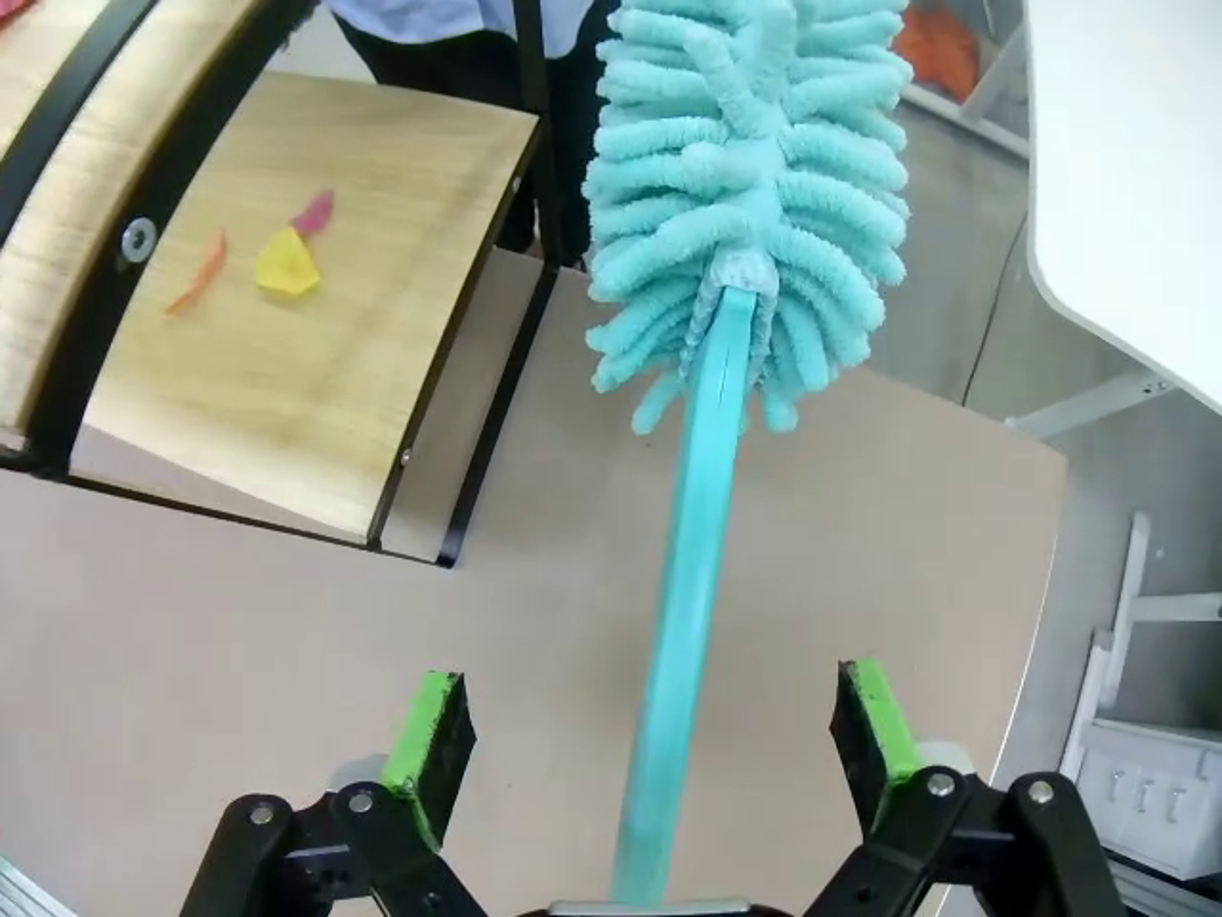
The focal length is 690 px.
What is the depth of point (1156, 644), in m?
1.29
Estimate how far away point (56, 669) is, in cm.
38.1
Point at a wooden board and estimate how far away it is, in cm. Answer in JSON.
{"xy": [281, 400], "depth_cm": 25.7}
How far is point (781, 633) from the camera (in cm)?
41.0
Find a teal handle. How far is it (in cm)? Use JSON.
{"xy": [718, 381], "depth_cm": 15.2}
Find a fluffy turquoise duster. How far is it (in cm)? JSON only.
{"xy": [749, 170], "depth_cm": 14.1}
